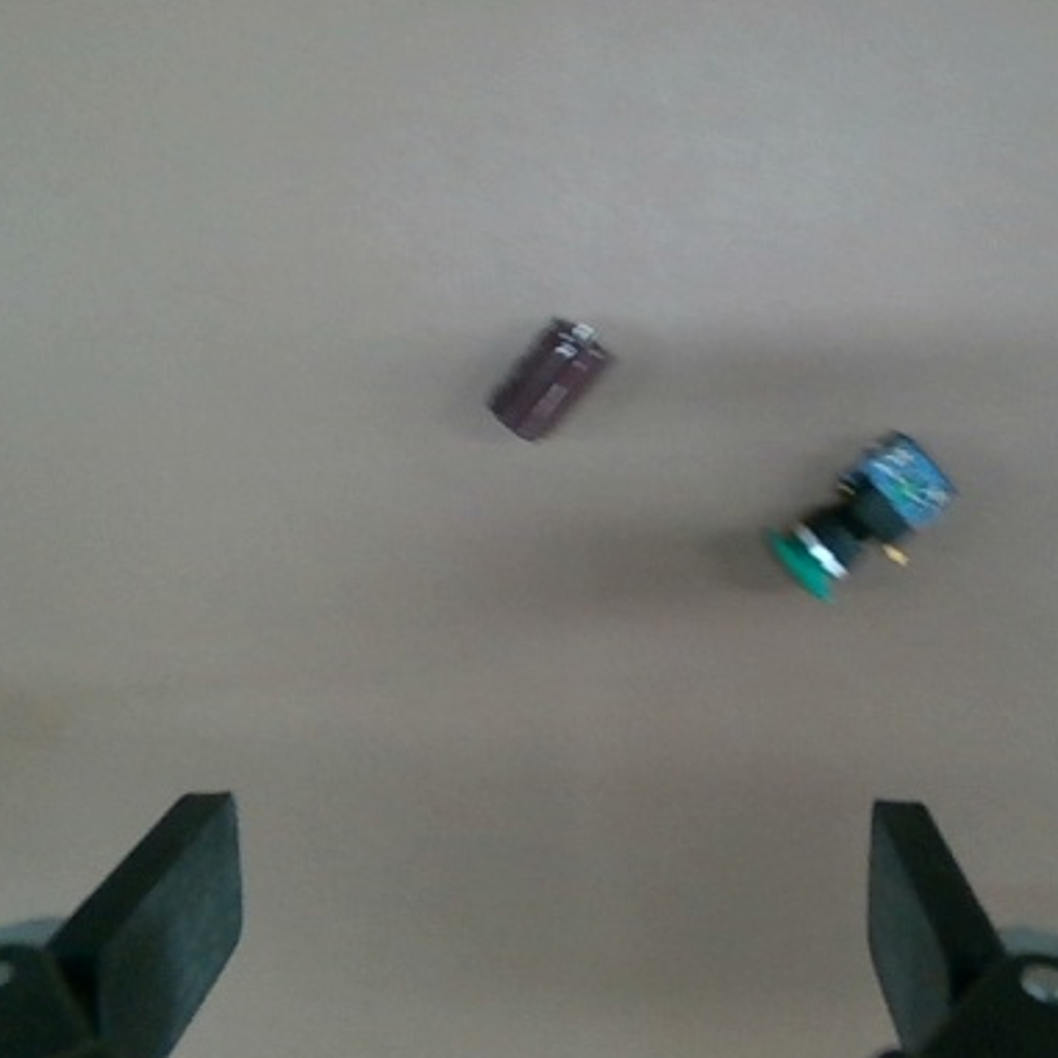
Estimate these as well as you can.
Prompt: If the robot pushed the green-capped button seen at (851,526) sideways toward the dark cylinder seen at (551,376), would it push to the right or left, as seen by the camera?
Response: left

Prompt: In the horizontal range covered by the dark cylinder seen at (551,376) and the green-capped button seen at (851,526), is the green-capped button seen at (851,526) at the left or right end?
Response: right

